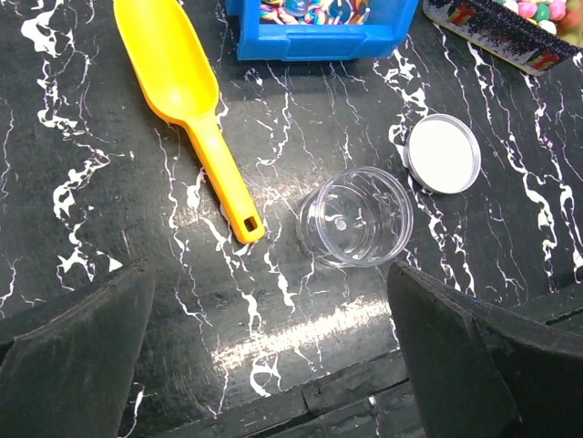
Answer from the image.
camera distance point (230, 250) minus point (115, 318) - 0.236 m.
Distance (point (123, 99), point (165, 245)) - 0.135 m.
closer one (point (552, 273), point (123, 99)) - Point (123, 99).
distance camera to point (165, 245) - 0.333 m.
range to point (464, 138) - 0.431 m.
